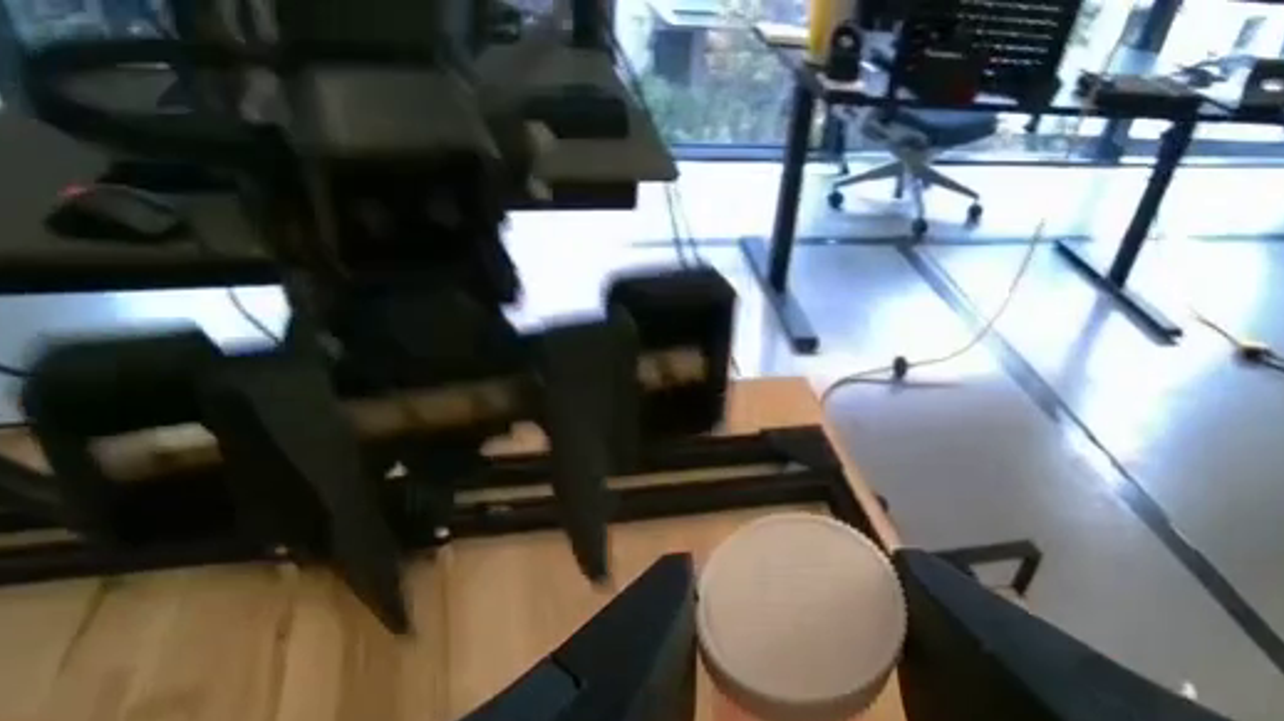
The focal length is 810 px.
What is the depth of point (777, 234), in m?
2.704
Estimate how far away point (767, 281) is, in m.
2.814
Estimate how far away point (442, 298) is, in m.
0.223
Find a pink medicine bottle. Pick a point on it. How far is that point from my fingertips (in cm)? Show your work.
Where the fingertips would meet: pixel (805, 582), depth ~ 10.9 cm
Pink medicine bottle: pixel (801, 595), depth ~ 9.7 cm
Forward = object depth - fingertip depth = 9.7 - 10.9 = -1.2 cm
Right of the fingertips ~ -0.2 cm
Down from the fingertips ~ 0.0 cm
Distance = sqrt(forward**2 + right**2 + down**2) = sqrt((-1.2)**2 + (-0.2)**2 + 0.0**2) = 1.2 cm
